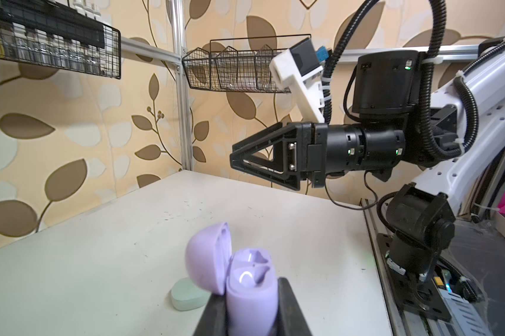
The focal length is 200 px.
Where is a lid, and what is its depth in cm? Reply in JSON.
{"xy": [209, 247], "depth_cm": 8.0}
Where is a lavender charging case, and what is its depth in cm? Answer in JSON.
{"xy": [238, 275], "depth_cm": 7.9}
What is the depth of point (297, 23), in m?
0.612
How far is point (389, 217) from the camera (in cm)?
34.9
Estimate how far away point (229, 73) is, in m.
0.681
